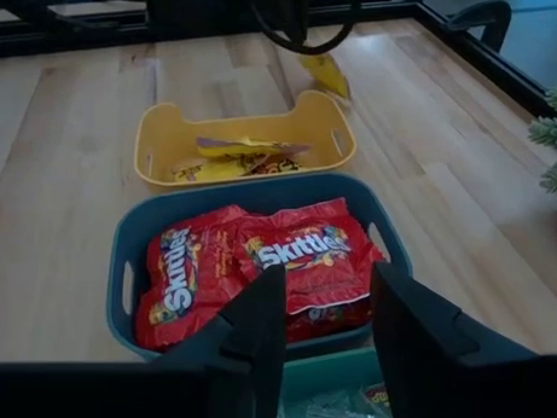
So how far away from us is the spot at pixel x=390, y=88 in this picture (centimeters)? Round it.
45
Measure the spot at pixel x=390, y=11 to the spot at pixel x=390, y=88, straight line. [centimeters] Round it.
22
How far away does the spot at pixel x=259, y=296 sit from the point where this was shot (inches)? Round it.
3
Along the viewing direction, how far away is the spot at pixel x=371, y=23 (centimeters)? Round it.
58
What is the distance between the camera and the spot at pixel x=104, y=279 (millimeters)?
272
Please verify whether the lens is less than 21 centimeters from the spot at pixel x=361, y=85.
no
